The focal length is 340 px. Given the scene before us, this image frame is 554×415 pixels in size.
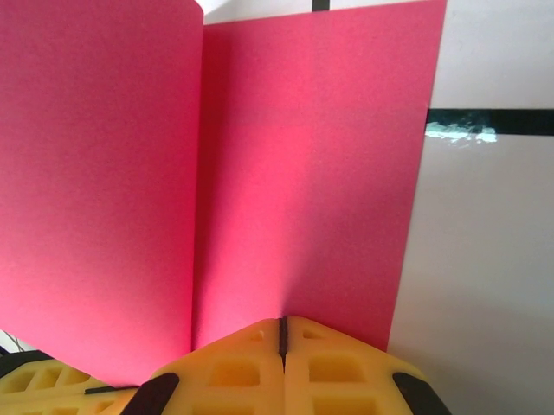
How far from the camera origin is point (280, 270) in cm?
9.1

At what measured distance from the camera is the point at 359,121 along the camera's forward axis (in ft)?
0.23

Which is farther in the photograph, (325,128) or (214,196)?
(214,196)

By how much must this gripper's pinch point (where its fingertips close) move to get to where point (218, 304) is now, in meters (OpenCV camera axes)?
(-0.021, -0.004, 0.016)

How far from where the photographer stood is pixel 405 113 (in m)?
0.06

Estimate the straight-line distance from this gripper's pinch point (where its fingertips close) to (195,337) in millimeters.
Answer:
44

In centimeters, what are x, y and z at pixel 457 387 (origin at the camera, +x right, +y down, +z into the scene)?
(3.7, 3.7, 7.0)

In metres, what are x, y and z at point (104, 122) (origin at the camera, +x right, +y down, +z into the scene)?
(-0.036, -0.019, 0.071)

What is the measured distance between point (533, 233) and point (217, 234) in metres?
0.07

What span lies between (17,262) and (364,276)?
0.08 meters

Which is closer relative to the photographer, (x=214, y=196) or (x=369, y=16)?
(x=369, y=16)

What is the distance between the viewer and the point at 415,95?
0.200 ft

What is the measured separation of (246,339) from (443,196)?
51mm

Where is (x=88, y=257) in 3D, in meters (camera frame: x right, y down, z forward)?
(-0.045, 0.011, 0.081)

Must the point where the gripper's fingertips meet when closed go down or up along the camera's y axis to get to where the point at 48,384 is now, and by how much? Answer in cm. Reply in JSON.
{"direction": "down", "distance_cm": 3.7}

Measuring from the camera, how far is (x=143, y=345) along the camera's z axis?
10.7 centimetres

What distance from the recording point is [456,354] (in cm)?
6.8

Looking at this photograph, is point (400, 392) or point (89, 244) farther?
point (89, 244)

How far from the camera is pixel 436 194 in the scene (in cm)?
6.3

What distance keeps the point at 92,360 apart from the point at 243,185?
0.241ft

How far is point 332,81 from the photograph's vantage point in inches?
2.76

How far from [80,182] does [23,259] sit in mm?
22

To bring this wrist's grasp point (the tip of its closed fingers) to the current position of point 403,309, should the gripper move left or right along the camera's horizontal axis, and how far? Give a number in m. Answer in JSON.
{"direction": "right", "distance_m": 0.025}

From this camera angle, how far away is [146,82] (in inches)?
2.90
